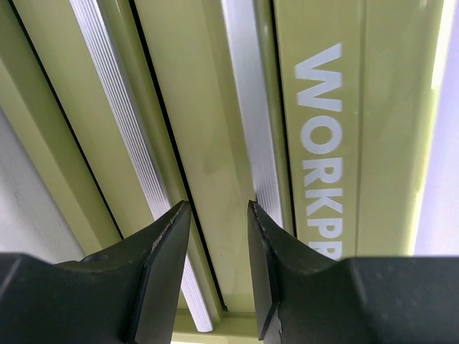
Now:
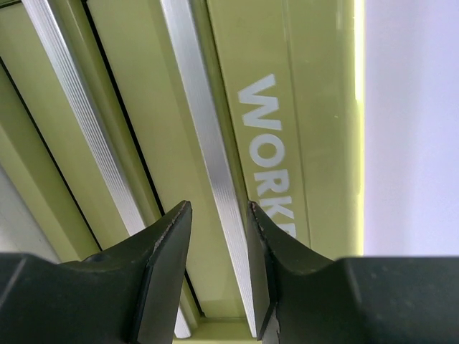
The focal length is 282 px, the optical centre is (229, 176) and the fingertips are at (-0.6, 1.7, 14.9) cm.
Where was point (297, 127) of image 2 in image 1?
[361, 109]
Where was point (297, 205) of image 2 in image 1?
[348, 197]
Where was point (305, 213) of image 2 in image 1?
[356, 207]
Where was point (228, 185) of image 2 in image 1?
[270, 174]
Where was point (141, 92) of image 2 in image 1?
[179, 67]
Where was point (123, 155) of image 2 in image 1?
[155, 140]
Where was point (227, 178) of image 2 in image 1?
[270, 167]
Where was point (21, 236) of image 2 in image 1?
[40, 219]
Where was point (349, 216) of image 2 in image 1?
[405, 212]
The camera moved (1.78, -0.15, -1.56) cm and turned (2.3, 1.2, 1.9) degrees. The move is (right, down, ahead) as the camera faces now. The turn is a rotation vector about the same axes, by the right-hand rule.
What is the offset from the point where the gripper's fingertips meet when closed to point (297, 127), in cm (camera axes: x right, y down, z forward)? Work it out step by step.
In image 1: (361, 109)
Lens distortion: small
With the camera's turn undone = (361, 109) rotated by (-2.3, -1.2, -1.9) degrees = (351, 117)
Shift in x = 351 - 297 = 54 px
Pixels from centre = 351 - 229 = 122 px
Depth = (focal length * move right - pixels from centre * move ahead) / shift = (282 * 1.78 - 122 * (-1.56)) / 54 = (501.96 - (-190.32)) / 54 = 692.28 / 54 = 12.8 cm
Right of the camera = (x - centre x) * depth / focal length = (297 - 229) * 12.8 / 282 = 3.1 cm
Down from the camera = (y - centre y) * depth / focal length = (127 - 176) * 12.8 / 282 = -2.2 cm
From the fingertips = (right, down, depth) - fingertips = (3.1, -2.2, 12.8) - (-0.6, 1.7, 14.9) = (3.7, -3.9, -2.1) cm
Would closing now pinch that exact spot? no
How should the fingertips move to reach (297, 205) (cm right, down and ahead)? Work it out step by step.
In image 1: (348, 197)
Lens distortion: small
With the camera's turn undone = (348, 197) rotated by (-2.3, -1.2, -1.9) degrees = (342, 204)
Shift in x = 342 - 297 = 45 px
Pixels from centre = 342 - 229 = 113 px
Depth = (focal length * move right - pixels from centre * move ahead) / shift = (282 * 1.78 - 113 * (-1.56)) / 45 = (501.96 - (-176.28)) / 45 = 678.24 / 45 = 15.1 cm
Right of the camera = (x - centre x) * depth / focal length = (297 - 229) * 15.1 / 282 = 3.6 cm
Down from the camera = (y - centre y) * depth / focal length = (205 - 176) * 15.1 / 282 = 1.6 cm
From the fingertips = (right, down, depth) - fingertips = (3.6, 1.6, 15.1) - (-0.6, 1.7, 14.9) = (4.2, -0.1, 0.2) cm
Would closing now pinch that exact spot? maybe
